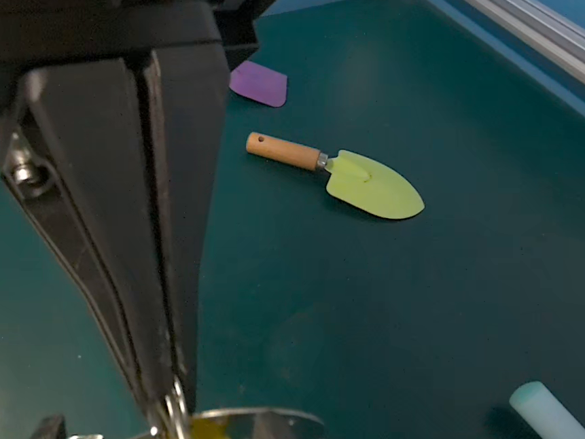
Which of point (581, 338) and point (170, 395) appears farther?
point (581, 338)

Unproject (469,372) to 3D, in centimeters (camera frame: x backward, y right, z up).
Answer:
(-43.1, 12.7, -11.0)

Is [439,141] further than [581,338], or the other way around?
[439,141]

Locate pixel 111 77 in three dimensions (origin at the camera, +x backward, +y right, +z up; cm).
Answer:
(-8.0, -3.4, 2.5)

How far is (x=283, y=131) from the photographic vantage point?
1.871 ft

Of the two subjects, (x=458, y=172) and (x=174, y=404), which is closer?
(x=174, y=404)

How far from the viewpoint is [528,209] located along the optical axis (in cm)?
55.3

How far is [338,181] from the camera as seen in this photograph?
20.24 inches

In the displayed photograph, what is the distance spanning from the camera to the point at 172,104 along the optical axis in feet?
0.29

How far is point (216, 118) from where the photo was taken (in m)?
0.10

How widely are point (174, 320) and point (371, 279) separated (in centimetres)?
38.0

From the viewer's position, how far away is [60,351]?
36.3 centimetres

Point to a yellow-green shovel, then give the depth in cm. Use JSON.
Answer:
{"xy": [344, 176], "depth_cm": 51.8}

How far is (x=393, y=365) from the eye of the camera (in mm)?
422

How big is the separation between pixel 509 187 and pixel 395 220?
0.437 ft

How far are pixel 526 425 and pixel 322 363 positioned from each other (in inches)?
5.64

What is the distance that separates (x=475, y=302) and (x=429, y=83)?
0.30 metres

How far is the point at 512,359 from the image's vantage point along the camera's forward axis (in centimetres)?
44.7
